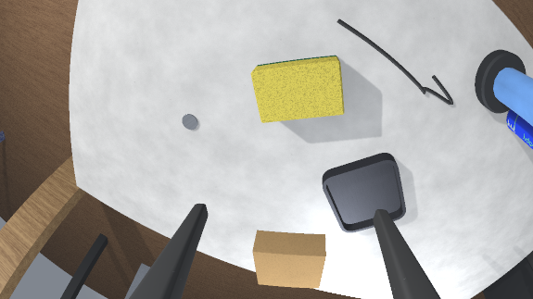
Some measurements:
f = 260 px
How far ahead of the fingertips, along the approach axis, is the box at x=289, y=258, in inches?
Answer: 6.7
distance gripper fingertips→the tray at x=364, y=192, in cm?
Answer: 28.8
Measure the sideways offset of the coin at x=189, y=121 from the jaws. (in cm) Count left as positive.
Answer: 14.8
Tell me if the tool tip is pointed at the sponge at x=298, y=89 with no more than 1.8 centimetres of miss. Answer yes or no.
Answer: Yes
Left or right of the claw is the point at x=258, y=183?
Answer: left
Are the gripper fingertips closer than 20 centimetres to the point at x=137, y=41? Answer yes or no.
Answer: No
